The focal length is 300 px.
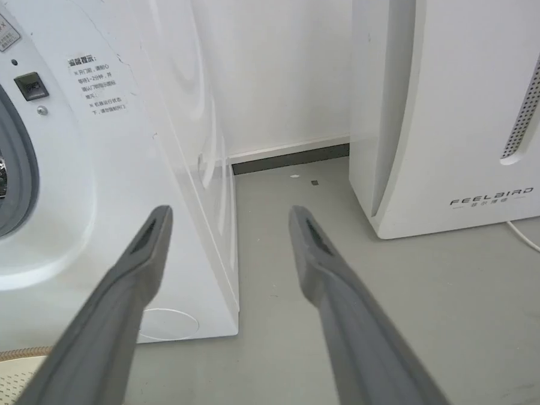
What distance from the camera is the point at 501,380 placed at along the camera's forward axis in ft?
1.50

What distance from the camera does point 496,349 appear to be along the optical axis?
0.49 metres

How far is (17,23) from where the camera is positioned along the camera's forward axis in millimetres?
196

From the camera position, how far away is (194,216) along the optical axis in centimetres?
33.3

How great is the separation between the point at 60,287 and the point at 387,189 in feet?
1.82

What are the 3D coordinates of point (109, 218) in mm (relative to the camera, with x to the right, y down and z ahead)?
(-179, 18, 307)

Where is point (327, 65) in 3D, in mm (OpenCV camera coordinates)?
(135, -328, 726)

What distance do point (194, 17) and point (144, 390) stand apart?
0.73m

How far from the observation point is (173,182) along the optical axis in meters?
0.29

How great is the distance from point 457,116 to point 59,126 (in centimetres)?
50.8

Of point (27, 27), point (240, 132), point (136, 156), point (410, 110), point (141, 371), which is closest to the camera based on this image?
point (27, 27)

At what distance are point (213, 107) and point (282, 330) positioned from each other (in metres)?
0.50

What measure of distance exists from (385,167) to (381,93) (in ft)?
0.45

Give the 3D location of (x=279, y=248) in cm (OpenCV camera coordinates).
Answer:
(1.9, 10.4, 68.3)

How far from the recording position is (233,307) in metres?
0.48

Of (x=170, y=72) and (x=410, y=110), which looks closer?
(x=170, y=72)

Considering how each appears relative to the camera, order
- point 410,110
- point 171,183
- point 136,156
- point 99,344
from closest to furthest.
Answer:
1. point 99,344
2. point 136,156
3. point 171,183
4. point 410,110

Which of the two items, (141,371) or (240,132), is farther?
(240,132)

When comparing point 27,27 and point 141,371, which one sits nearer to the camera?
point 27,27

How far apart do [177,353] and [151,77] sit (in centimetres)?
47.7

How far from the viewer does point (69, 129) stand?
256 millimetres

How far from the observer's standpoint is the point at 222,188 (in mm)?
605

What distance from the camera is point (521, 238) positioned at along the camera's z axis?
62.5 centimetres
